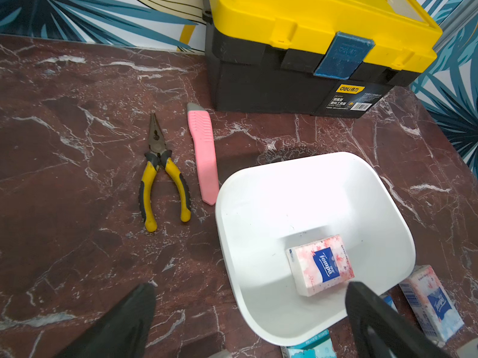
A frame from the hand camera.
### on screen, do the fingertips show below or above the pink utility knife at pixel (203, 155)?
below

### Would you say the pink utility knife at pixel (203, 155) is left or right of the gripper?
left

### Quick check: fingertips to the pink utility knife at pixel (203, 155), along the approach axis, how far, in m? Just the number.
0.209

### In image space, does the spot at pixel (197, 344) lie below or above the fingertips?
below

